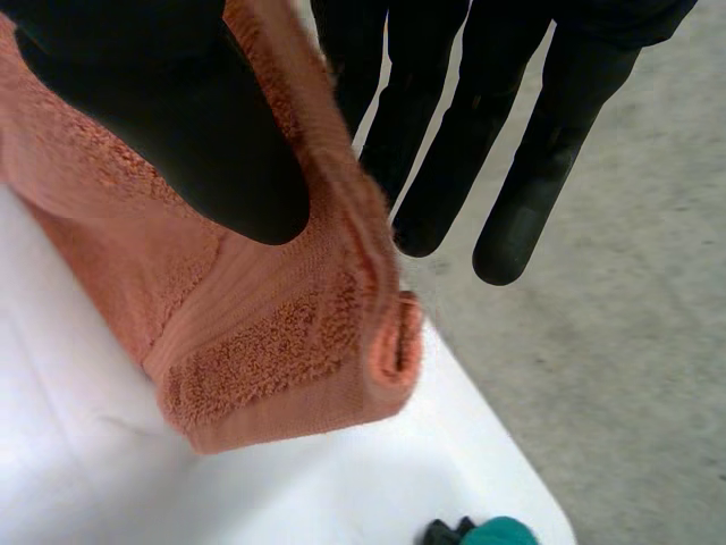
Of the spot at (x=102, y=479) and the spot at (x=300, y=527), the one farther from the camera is the spot at (x=300, y=527).
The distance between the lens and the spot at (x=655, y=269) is 54 centimetres.
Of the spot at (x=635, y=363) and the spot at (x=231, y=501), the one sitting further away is the spot at (x=635, y=363).
